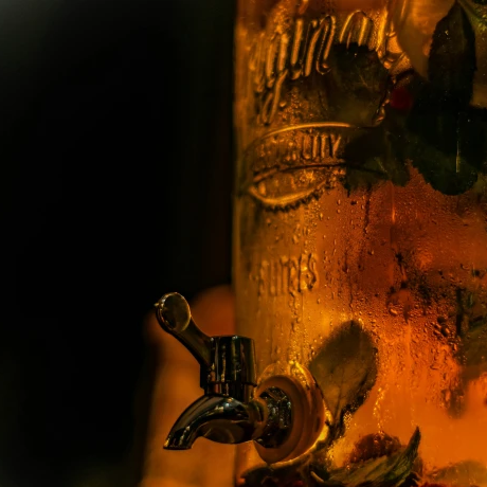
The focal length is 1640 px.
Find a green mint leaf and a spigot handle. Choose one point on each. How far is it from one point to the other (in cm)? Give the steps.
Green mint leaf: at (345, 372), depth ~ 57.3 cm
Spigot handle: at (184, 327), depth ~ 57.5 cm
Offset in the image plane ~ 5.9 cm
Depth offset = 57.5 - 57.3 = 0.2 cm
Total distance = sqrt(offset in the image plane**2 + depth offset**2) = sqrt(5.9**2 + 0.2**2) = 5.9 cm
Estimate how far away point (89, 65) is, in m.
0.690
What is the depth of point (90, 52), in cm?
69.0
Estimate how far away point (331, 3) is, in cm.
59.3
